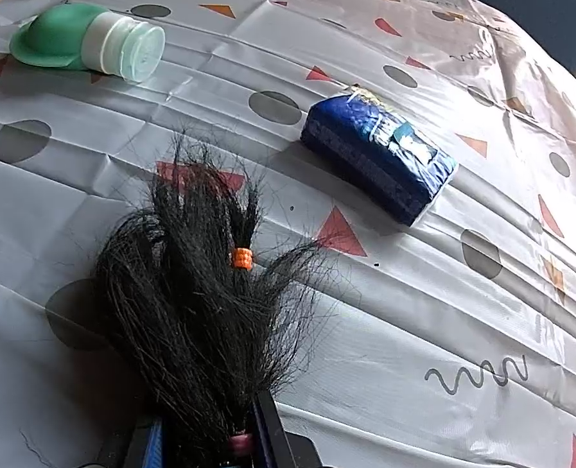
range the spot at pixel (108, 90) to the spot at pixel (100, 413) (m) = 0.17
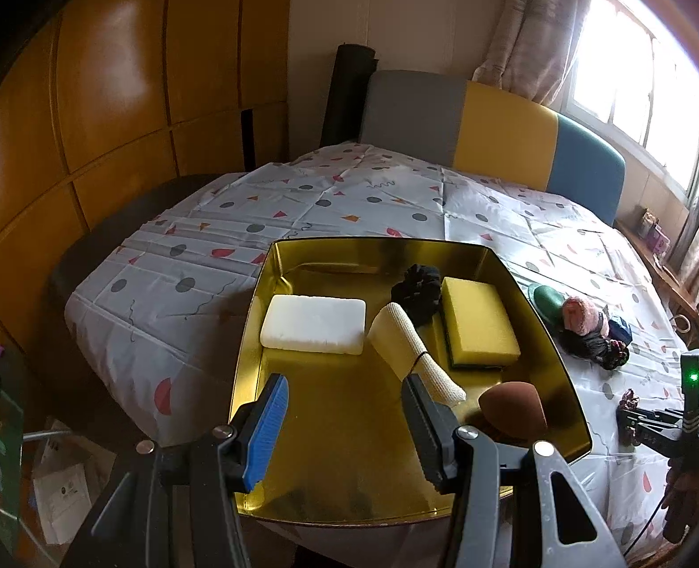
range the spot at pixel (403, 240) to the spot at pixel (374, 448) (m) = 0.23
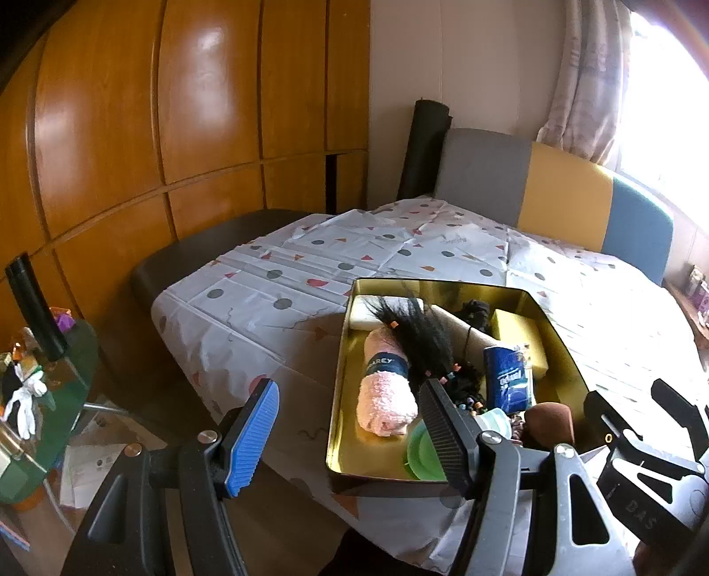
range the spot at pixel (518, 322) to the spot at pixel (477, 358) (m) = 0.11
